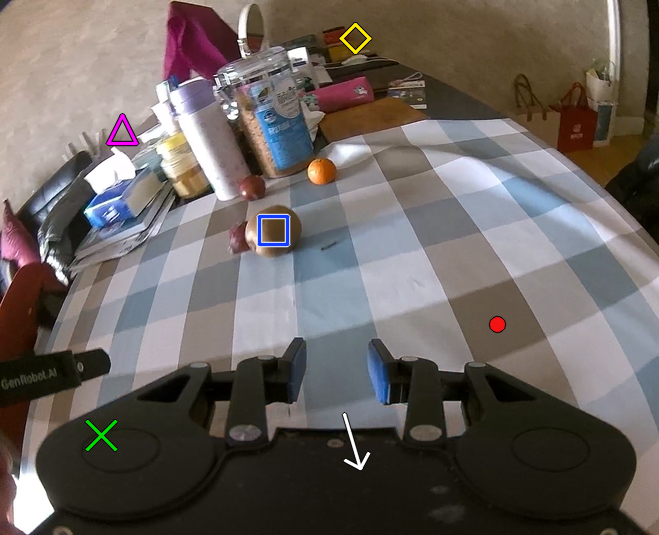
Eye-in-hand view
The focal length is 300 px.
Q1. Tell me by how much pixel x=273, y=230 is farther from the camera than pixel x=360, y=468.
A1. Pixel x=273, y=230 is farther from the camera than pixel x=360, y=468 by 0.253 m.

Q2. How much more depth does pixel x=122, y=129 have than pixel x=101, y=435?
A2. Pixel x=122, y=129 is farther from the camera than pixel x=101, y=435 by 1.218 m.

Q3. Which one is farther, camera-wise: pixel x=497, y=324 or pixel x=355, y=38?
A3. Comparing how far pixel x=497, y=324 and pixel x=355, y=38 are from the camera, the farther is pixel x=355, y=38.

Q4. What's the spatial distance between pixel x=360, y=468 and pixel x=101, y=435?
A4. The real-world distance between pixel x=360, y=468 and pixel x=101, y=435 is approximately 0.054 m.

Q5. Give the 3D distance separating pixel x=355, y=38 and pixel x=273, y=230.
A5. Pixel x=273, y=230 lies at a distance from pixel x=355, y=38 of about 1.380 m.

